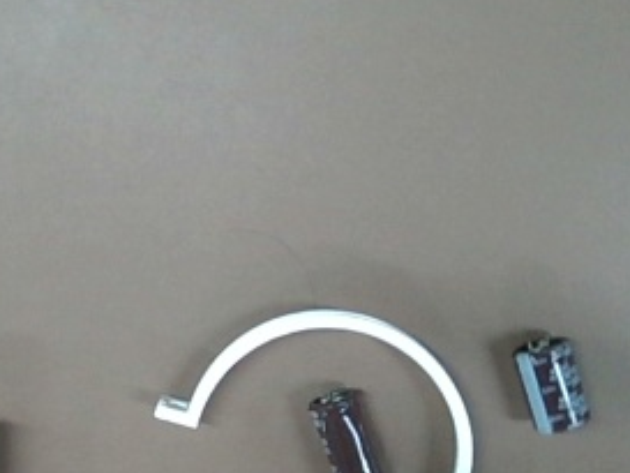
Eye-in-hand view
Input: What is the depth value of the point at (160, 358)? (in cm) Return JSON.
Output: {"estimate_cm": 52.1}
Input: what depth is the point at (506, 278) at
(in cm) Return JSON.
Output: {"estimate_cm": 51.7}
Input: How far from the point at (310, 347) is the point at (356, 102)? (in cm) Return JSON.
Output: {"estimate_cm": 13.9}
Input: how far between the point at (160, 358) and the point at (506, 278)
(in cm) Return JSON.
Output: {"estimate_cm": 20.2}
